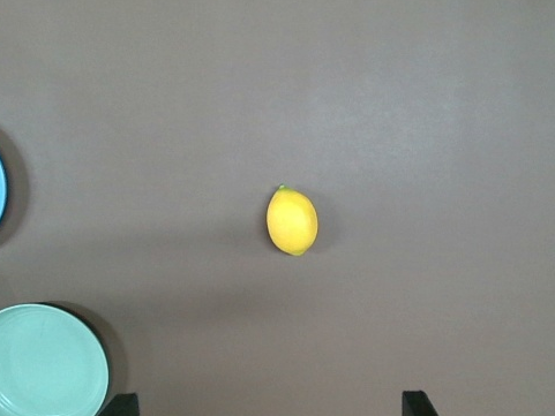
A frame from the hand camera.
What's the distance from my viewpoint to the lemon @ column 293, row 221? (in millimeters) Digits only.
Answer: 555
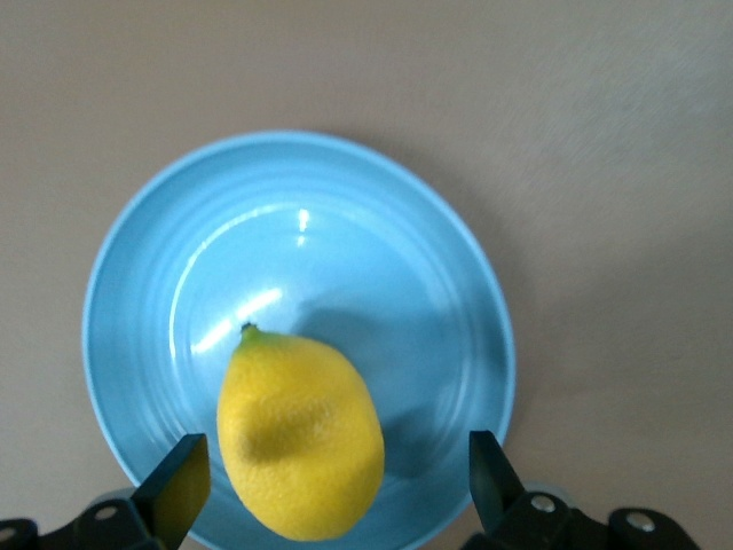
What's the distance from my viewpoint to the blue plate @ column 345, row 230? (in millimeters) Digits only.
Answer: 196
